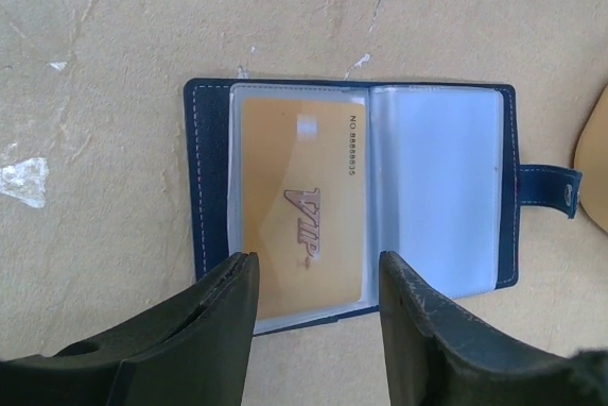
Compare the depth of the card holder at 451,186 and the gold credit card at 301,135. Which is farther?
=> The card holder
